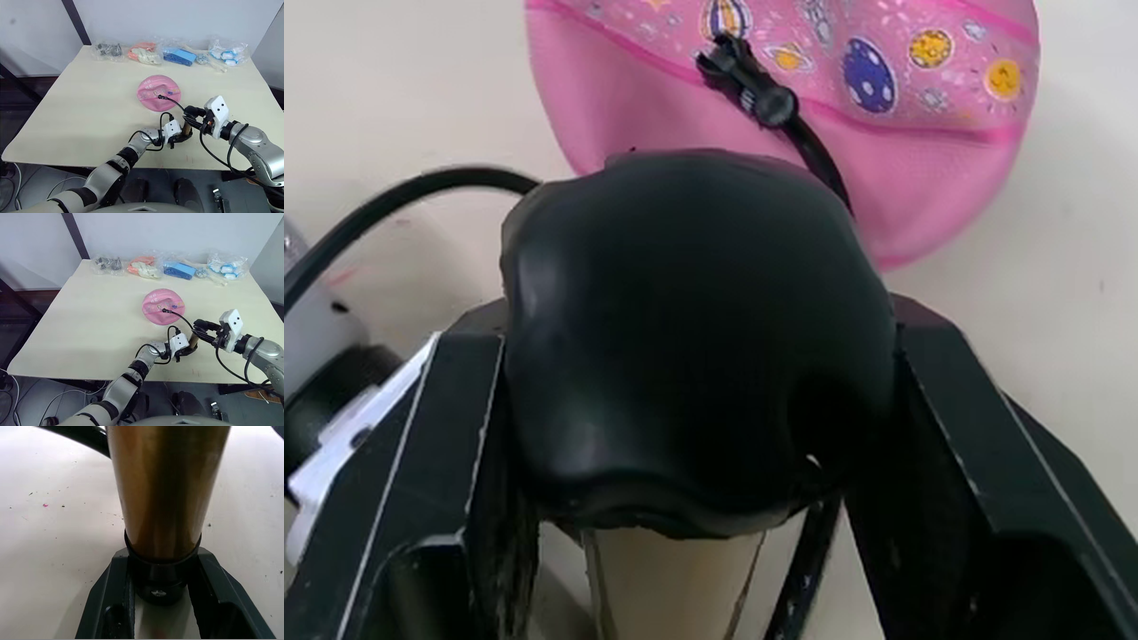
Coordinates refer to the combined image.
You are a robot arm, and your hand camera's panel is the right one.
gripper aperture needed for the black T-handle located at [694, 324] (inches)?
I'd put it at 1.5 inches.
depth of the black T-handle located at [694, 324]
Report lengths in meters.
Roughly 0.067 meters from the viewpoint.
